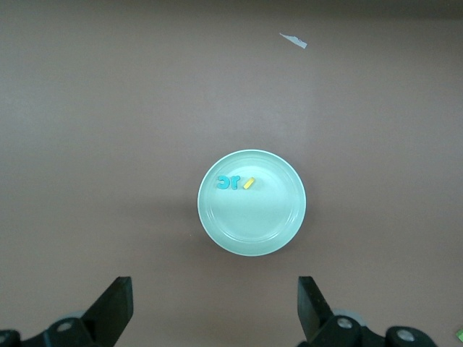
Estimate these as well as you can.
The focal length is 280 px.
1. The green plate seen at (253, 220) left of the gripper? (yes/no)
no
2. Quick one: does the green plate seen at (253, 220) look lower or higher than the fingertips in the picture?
Higher.
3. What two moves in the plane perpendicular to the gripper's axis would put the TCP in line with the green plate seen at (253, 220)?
Right 4.7 centimetres, down 5.4 centimetres.
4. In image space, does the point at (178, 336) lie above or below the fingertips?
Below.
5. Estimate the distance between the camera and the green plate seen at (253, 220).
53.3 centimetres.
